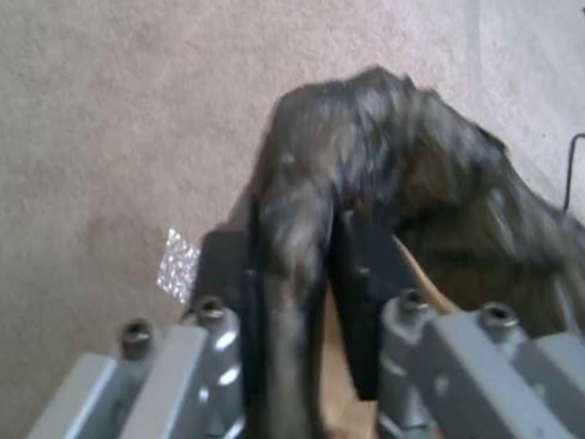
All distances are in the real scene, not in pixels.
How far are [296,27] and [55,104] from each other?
32.6cm

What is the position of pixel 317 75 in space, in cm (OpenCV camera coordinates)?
(3.3, -15.0, 53.7)

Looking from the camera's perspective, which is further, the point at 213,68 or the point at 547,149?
the point at 547,149

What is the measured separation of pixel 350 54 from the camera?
0.59 meters

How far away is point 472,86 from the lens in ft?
2.44

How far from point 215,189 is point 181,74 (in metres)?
0.11

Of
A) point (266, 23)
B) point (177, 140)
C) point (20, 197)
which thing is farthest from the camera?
point (266, 23)

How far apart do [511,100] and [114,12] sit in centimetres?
76.1

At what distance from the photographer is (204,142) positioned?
0.42m

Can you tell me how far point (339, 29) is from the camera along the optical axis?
59.0 centimetres

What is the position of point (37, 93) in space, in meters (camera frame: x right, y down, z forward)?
(-0.241, -0.089, 0.338)

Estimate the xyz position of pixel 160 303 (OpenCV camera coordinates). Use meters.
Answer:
(-0.124, 0.059, 0.353)

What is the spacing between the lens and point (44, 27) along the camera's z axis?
1.164 feet

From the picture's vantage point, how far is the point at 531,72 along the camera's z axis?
3.029 ft

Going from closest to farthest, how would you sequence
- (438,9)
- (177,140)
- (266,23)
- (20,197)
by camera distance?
(20,197) → (177,140) → (266,23) → (438,9)

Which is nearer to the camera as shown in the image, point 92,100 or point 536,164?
point 92,100

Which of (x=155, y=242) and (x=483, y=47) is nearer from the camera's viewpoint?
(x=155, y=242)

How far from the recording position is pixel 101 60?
37.9 cm

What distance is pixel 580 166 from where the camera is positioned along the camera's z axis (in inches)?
35.81

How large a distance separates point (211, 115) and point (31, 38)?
18.6cm

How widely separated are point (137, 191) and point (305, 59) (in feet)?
0.91

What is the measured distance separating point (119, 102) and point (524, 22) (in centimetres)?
101.0

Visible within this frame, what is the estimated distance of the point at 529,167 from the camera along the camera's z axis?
77.6 centimetres
